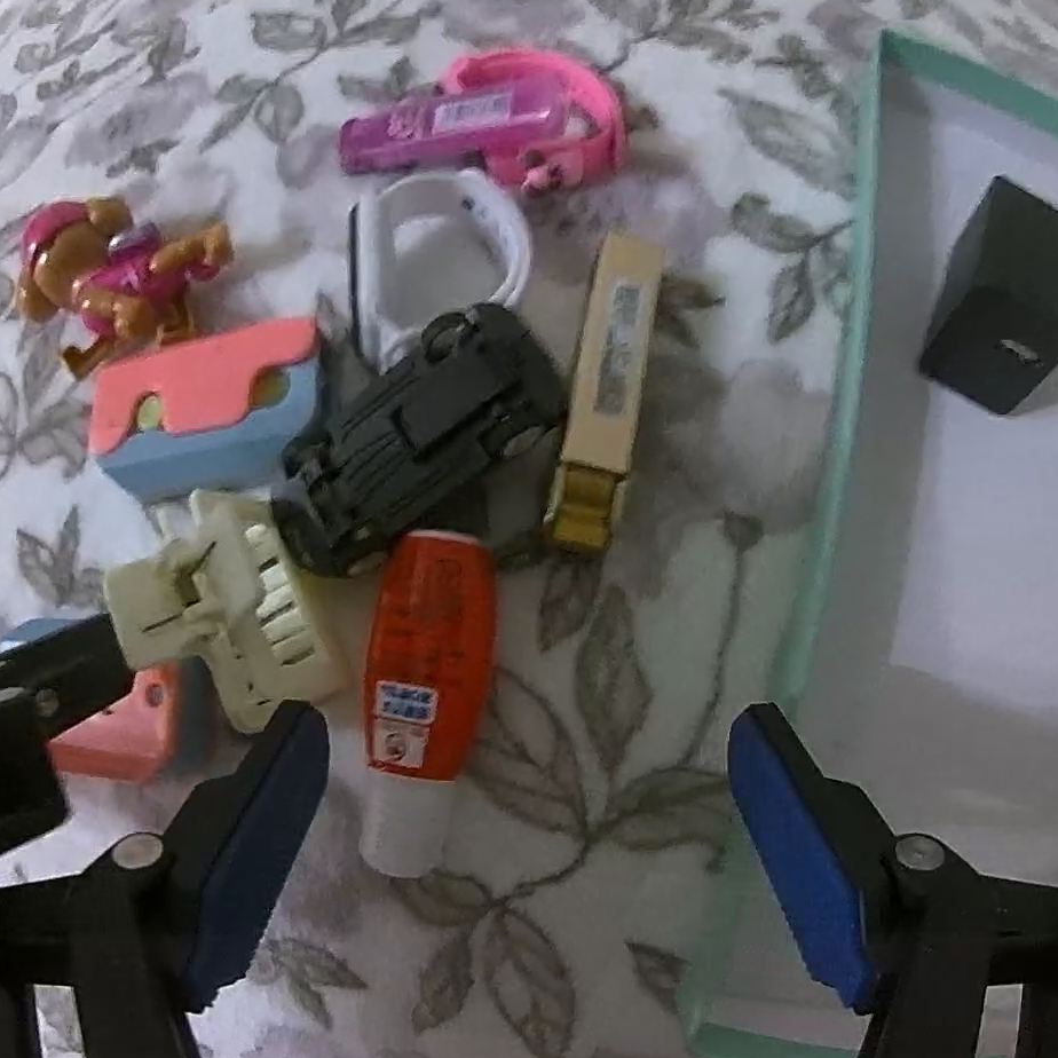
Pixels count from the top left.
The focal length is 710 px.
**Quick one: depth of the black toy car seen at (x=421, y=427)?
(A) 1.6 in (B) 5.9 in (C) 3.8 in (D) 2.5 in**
(B) 5.9 in

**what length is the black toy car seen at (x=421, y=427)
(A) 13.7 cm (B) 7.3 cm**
(B) 7.3 cm

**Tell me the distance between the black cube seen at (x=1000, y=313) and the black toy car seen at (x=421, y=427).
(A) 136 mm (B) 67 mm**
(A) 136 mm

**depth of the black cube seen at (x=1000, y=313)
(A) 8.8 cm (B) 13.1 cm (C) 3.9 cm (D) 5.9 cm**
(B) 13.1 cm

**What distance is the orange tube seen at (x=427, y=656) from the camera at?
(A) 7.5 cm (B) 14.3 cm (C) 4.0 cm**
(B) 14.3 cm

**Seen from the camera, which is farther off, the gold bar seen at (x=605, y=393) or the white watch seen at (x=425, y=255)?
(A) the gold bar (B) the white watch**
(B) the white watch

